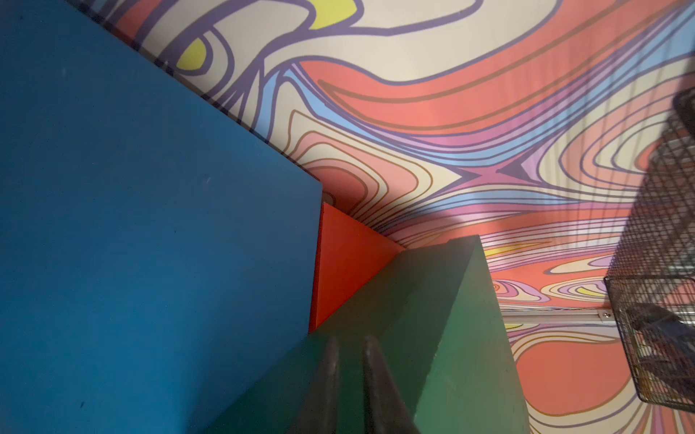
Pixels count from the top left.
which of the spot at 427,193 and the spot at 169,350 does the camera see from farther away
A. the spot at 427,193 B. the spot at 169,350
A
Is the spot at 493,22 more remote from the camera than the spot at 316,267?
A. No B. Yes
A
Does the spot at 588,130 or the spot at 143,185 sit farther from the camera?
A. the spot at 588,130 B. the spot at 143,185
A
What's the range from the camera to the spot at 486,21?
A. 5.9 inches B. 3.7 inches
A
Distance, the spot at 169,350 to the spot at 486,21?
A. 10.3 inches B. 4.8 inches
A
